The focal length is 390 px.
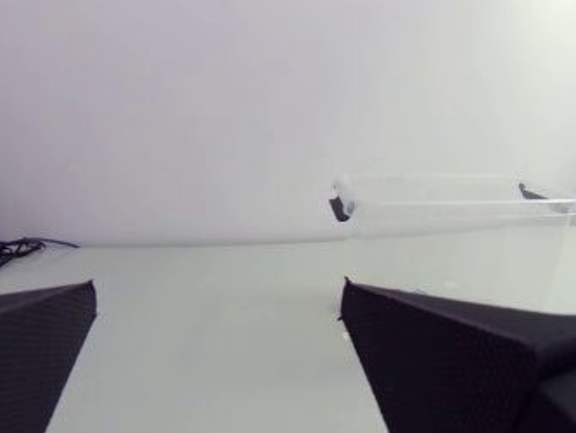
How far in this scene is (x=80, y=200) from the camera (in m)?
0.733

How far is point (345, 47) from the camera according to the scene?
738 millimetres

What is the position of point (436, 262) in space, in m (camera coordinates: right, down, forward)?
(0.281, 0.087, 0.698)

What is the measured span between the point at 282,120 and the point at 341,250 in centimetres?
28.0

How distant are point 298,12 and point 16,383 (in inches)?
30.84

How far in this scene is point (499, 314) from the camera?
0.211ft

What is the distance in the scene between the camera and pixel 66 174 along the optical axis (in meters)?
0.714

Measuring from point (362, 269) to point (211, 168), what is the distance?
0.348m

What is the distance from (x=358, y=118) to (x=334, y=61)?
12.6 centimetres

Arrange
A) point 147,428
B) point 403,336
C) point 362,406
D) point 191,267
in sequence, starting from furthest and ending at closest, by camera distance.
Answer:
point 191,267 → point 362,406 → point 147,428 → point 403,336

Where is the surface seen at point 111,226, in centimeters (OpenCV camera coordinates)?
(-36.5, 2.3, 75.9)

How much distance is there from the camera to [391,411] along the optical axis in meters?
0.083

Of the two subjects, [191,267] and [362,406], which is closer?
[362,406]

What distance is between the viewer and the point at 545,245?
0.750 metres

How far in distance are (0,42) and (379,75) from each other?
0.818 metres

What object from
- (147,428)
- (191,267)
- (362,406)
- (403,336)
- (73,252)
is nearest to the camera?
(403,336)

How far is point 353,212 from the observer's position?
36.7 cm

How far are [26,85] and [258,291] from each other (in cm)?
62.8

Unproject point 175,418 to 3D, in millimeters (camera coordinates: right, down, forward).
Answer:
(-93, 183, 309)

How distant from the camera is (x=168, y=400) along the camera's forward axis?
0.333 metres

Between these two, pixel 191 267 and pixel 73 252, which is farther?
pixel 73 252

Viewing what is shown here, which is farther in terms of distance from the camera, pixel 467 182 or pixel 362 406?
pixel 467 182

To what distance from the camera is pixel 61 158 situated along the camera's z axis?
2.309ft
